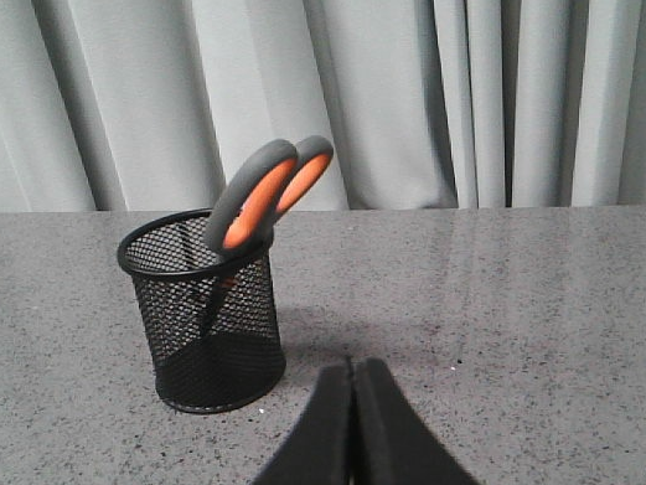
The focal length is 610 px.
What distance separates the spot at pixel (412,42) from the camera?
580 mm
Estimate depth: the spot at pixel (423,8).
568 mm
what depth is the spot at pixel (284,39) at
578 mm
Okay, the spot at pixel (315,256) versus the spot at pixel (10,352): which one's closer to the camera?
the spot at pixel (10,352)
